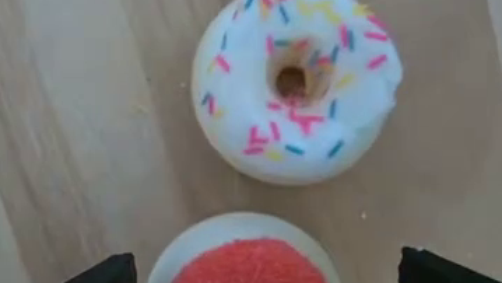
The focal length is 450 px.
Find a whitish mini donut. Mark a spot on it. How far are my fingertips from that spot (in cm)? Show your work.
Where the fingertips would meet: pixel (263, 261), depth ~ 11.0 cm
Whitish mini donut: pixel (297, 65), depth ~ 11.5 cm
Forward = object depth - fingertip depth = 11.5 - 11.0 = 0.5 cm
Right of the fingertips ~ 0.9 cm
Down from the fingertips ~ -4.9 cm
Straight-line distance = sqrt(forward**2 + right**2 + down**2) = sqrt(0.5**2 + 0.9**2 + (-4.9)**2) = 5.0 cm
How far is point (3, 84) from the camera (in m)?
0.13
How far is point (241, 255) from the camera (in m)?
0.11
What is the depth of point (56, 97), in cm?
12.7
